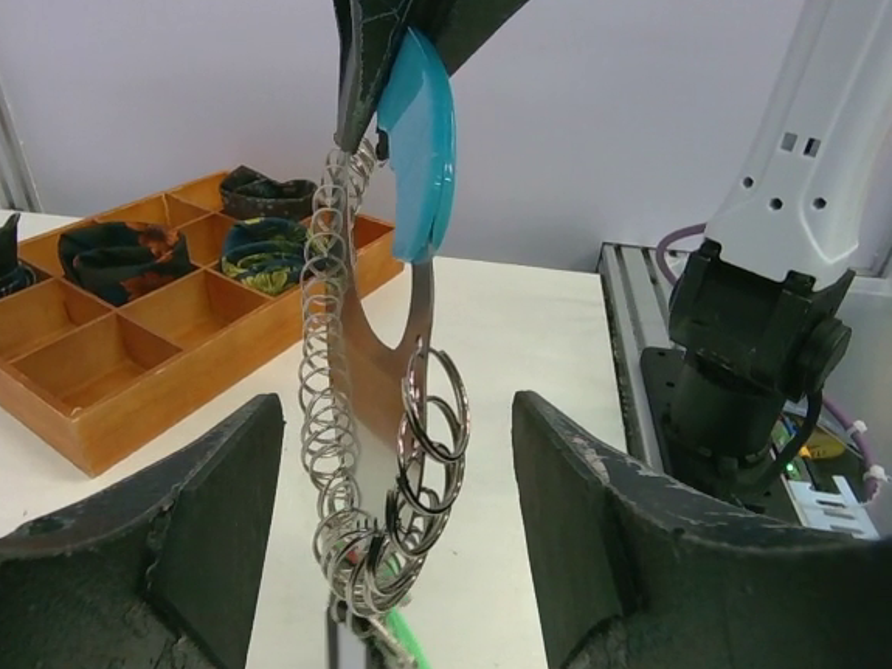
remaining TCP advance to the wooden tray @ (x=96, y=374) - 0.184 metres.
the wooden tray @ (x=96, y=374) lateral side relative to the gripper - Left.
